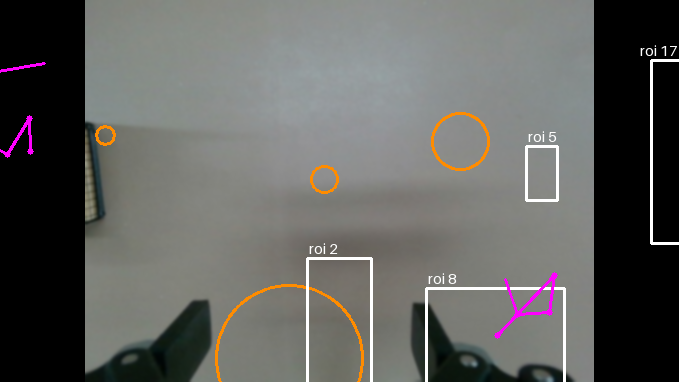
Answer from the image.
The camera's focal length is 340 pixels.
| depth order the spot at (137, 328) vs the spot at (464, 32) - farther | the spot at (137, 328) |
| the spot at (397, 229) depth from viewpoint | 560 mm |
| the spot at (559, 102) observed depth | 518 mm |
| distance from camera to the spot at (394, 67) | 518 mm |
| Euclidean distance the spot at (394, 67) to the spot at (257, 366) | 558 mm |
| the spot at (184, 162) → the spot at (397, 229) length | 362 mm |
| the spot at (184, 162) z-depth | 553 mm |
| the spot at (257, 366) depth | 610 mm |
